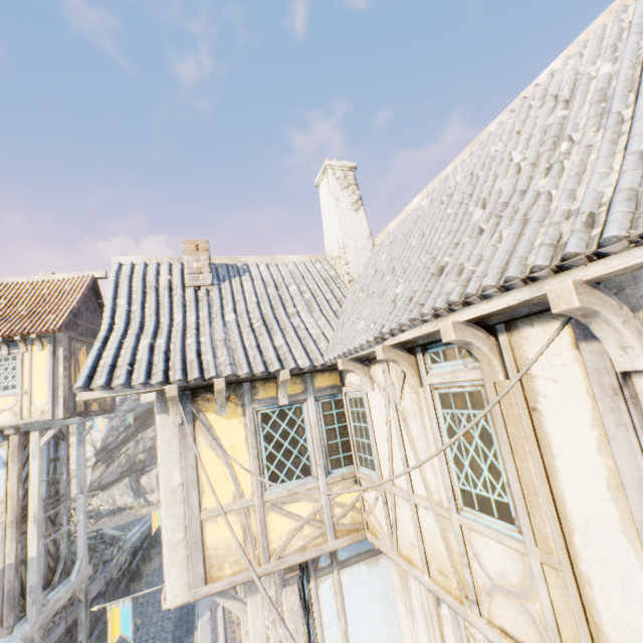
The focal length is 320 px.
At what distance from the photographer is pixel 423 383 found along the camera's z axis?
3.70 meters

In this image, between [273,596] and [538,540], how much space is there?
749 centimetres

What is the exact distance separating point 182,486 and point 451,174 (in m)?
6.62

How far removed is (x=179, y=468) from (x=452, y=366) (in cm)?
417

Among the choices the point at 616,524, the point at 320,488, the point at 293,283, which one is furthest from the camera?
the point at 293,283

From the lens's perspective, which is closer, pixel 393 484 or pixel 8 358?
pixel 393 484

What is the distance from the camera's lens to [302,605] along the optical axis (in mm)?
6051

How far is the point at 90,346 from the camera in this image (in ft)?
43.7

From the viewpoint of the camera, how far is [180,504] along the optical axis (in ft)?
15.5

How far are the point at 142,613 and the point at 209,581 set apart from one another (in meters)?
15.2

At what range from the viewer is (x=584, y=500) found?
2.23 meters

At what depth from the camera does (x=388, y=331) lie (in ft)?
11.9

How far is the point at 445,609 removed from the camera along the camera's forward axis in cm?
462

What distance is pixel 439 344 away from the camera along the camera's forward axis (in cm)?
345

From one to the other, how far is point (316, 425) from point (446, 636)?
3465 mm

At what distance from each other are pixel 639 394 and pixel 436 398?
1779 mm

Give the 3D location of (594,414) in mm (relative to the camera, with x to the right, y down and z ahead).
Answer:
(1806, 615, 2129)

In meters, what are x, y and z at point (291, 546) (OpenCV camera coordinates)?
(-0.46, 3.52, 5.04)

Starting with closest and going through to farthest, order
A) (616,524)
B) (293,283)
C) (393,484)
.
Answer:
(616,524), (393,484), (293,283)

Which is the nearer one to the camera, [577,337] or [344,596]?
[577,337]

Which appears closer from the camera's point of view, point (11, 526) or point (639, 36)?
point (639, 36)

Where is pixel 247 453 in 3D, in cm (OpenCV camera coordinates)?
(-118, 212, 515)

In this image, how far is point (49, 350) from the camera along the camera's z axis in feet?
36.9
